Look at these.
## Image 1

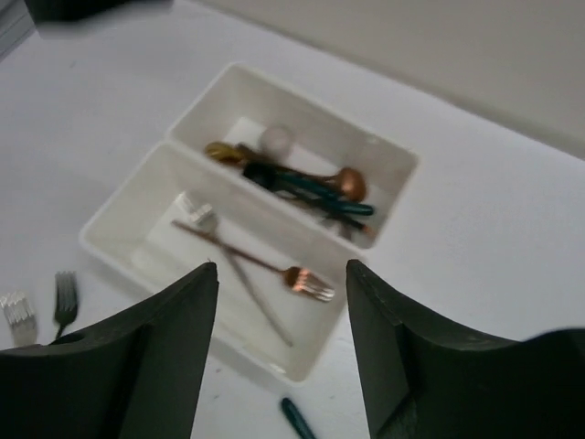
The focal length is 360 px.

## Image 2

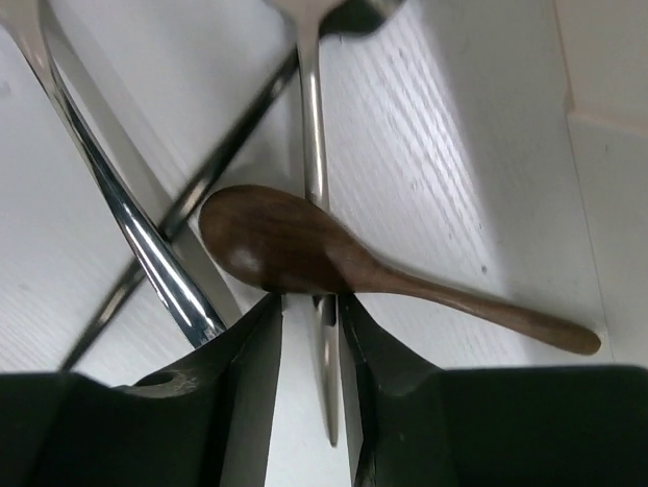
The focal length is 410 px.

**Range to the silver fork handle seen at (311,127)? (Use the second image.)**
12.5 centimetres

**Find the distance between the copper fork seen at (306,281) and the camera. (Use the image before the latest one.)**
42.9 centimetres

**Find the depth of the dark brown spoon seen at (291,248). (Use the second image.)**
12.7 centimetres

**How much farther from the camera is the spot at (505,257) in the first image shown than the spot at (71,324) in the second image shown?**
31.5 centimetres

